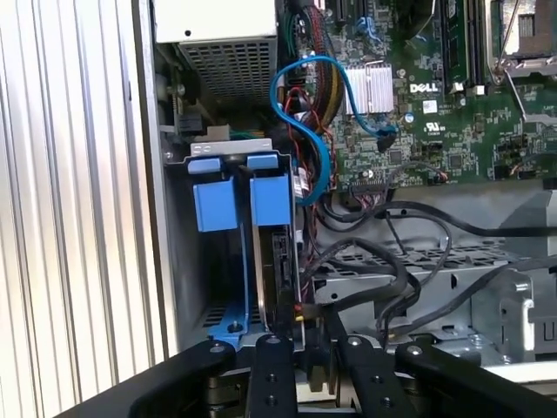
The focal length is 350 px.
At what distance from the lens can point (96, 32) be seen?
1.075ft

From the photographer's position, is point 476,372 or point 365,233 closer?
point 476,372

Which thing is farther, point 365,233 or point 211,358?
point 365,233

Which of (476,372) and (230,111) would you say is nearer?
(476,372)

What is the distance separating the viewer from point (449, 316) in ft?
0.835

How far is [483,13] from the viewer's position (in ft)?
1.034

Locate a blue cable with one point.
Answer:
(324, 160)

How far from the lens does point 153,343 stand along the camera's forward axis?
1.115ft

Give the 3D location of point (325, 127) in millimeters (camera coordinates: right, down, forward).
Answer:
(37, -68, 274)

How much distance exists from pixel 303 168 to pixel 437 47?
188 millimetres

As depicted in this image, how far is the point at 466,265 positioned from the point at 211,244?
0.676 feet

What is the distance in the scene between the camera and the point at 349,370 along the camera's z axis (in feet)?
0.297

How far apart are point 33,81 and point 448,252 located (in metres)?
0.413

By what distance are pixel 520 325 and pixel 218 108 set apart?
266mm

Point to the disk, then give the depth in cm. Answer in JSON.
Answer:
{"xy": [280, 262], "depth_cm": 19.8}

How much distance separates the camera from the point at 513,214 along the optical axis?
287 millimetres

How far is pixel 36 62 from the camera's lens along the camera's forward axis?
1.068 ft

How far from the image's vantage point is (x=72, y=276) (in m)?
0.336

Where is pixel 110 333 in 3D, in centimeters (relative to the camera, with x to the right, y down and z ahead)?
(-16.6, 11.9, 33.8)

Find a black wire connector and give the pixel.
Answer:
[312, 334]
